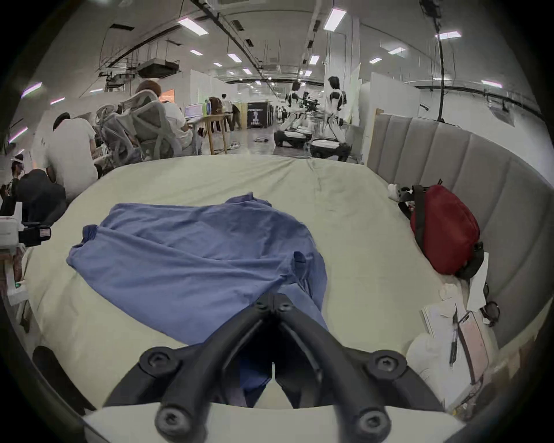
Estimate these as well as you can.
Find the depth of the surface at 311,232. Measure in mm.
363 millimetres
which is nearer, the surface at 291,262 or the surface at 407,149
The surface at 291,262
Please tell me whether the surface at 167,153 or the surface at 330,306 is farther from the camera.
The surface at 167,153
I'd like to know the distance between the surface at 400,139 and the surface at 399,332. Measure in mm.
713 millimetres
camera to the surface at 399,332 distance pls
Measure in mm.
172 millimetres
